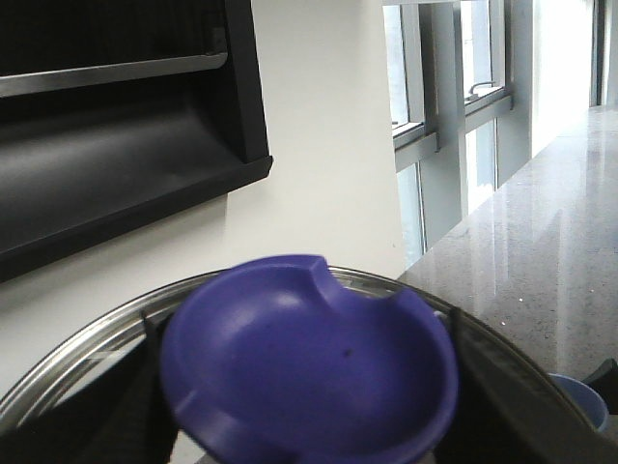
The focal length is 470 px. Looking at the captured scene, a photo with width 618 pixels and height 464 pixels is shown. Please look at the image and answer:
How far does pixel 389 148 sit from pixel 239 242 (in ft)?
1.177

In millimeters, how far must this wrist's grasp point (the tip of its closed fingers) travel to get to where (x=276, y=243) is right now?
505

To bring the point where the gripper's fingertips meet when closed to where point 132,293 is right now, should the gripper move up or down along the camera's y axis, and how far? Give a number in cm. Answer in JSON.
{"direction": "down", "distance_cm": 4.4}

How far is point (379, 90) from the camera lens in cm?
76.1

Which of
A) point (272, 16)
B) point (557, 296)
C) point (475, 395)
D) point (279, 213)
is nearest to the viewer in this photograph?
point (475, 395)

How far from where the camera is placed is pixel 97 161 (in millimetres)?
388

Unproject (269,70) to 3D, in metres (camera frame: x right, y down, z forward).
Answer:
(-0.047, -0.169, 0.564)

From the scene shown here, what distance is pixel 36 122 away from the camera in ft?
1.196

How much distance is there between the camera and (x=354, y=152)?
73.1cm

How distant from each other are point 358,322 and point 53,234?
29.8 centimetres

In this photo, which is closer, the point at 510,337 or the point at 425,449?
the point at 425,449

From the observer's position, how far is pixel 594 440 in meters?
0.068

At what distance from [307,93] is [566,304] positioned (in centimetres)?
51.3

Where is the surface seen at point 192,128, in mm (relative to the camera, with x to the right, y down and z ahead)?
(-114, -83, 466)

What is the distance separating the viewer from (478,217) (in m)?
1.128

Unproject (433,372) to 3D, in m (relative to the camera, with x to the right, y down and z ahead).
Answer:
(0.025, 0.033, 0.098)

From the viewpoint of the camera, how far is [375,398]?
9.9cm

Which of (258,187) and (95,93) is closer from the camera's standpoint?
(95,93)

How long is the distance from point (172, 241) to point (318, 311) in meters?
0.402

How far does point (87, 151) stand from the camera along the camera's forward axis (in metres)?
0.387

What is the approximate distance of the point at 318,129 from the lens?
2.139 ft

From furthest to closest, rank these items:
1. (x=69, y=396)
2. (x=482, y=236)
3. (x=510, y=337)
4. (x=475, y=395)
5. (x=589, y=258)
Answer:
1. (x=482, y=236)
2. (x=589, y=258)
3. (x=510, y=337)
4. (x=475, y=395)
5. (x=69, y=396)

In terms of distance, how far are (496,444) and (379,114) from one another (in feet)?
2.356

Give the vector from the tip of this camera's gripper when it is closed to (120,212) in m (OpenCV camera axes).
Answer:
(-0.149, -0.034, 0.260)

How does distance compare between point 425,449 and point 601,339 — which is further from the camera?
point 601,339

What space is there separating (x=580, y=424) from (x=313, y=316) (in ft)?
0.193

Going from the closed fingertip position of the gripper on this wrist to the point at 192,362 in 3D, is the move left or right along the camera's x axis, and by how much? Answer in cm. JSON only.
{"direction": "left", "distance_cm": 2.3}
